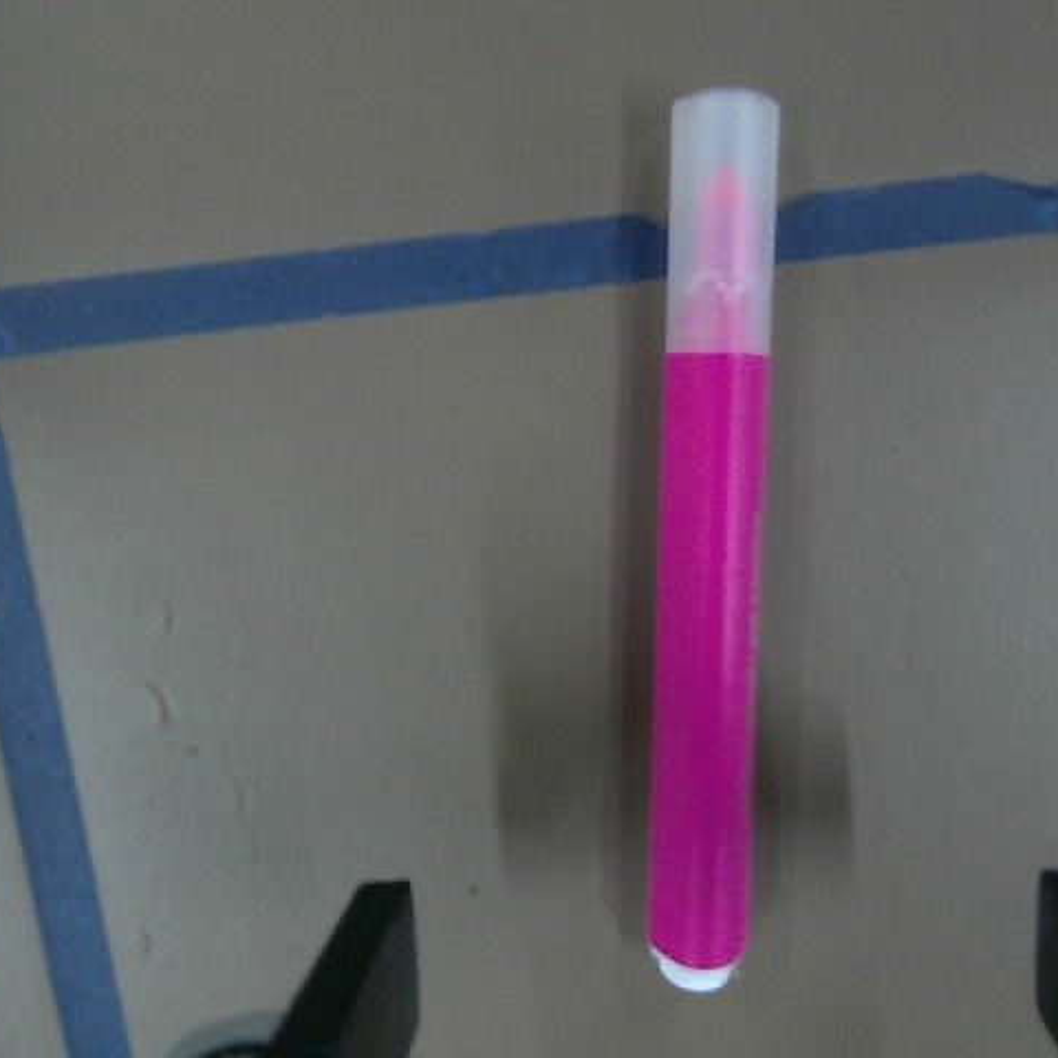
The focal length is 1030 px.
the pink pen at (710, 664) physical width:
0.015 metres
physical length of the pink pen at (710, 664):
0.132 metres
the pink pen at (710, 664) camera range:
0.151 metres
